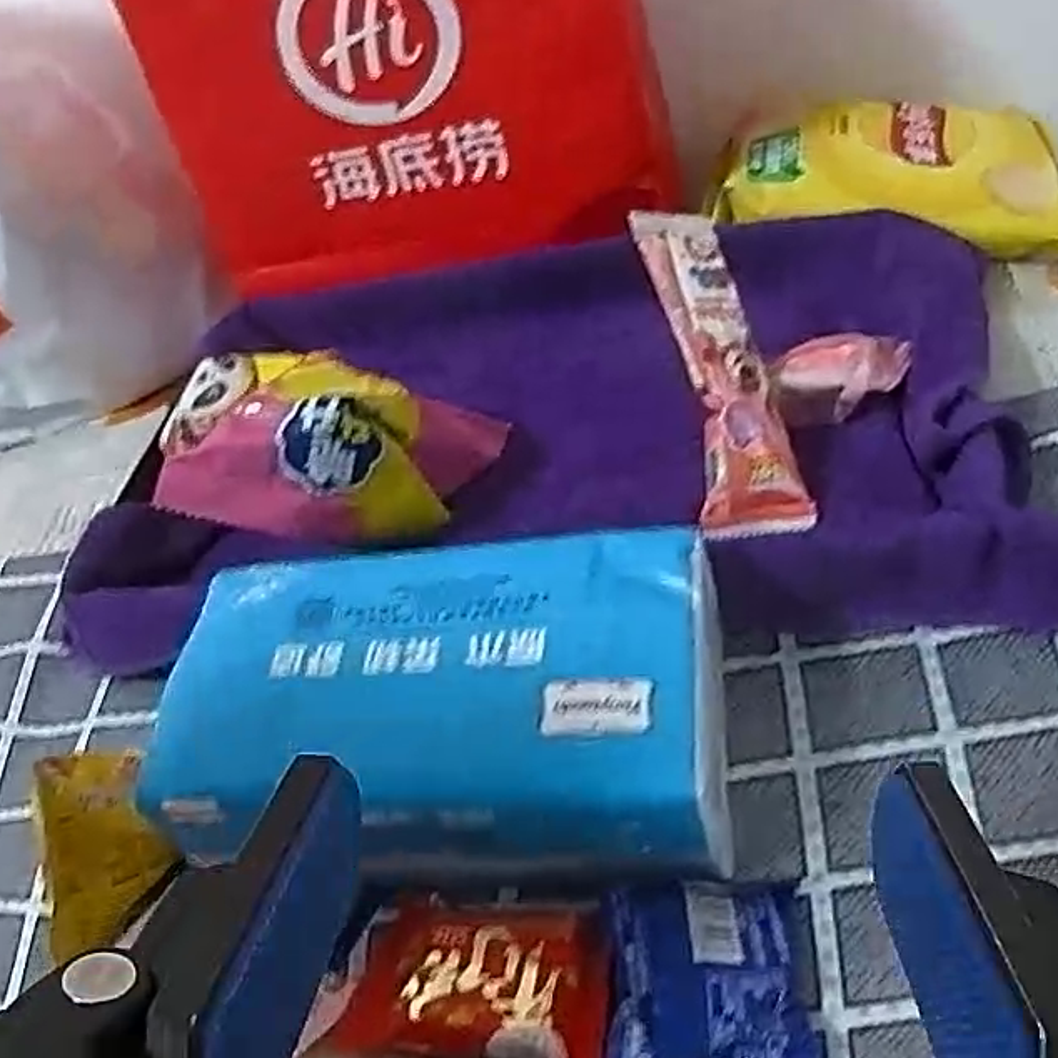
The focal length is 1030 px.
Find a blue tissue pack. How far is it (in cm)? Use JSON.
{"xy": [516, 701], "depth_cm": 24.5}
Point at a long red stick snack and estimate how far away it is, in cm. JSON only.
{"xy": [758, 489], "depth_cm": 34.2}
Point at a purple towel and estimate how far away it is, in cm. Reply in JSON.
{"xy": [554, 339], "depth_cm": 46.2}
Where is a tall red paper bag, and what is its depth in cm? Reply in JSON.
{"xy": [377, 0], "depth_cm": 38.7}
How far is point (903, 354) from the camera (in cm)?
36.9
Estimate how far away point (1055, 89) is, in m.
0.50
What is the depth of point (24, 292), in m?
0.44
